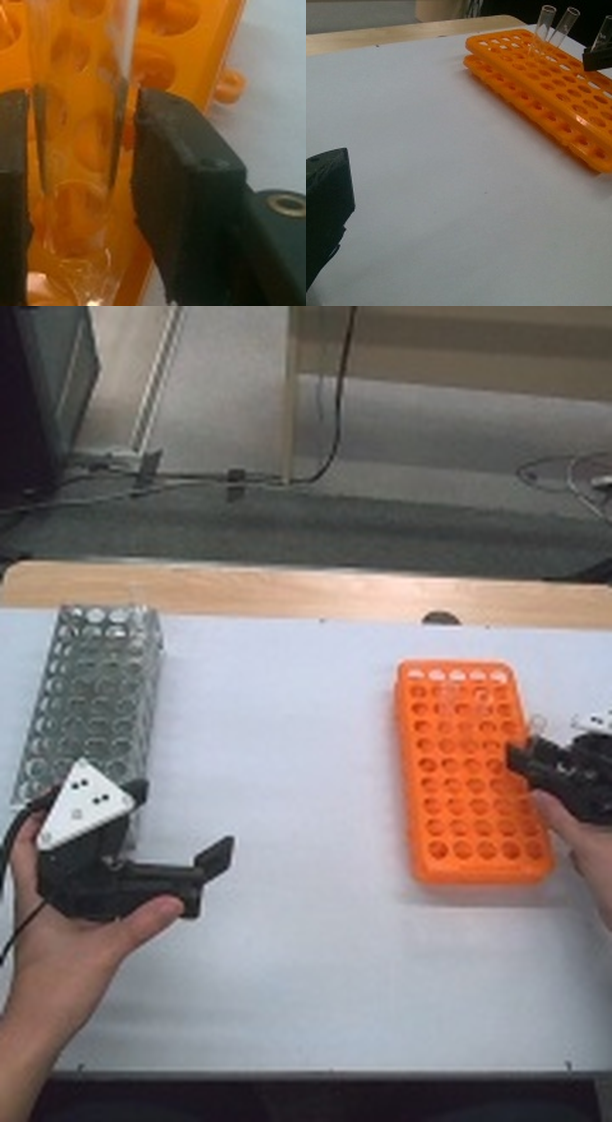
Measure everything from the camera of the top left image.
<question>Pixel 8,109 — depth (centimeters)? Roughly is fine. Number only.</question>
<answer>9</answer>
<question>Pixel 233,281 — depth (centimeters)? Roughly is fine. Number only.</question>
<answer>8</answer>
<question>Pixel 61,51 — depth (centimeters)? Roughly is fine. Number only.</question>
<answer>6</answer>
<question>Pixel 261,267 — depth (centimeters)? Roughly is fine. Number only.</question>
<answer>7</answer>
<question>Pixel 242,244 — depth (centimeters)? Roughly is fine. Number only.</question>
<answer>8</answer>
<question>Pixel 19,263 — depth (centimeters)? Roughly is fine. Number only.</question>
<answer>8</answer>
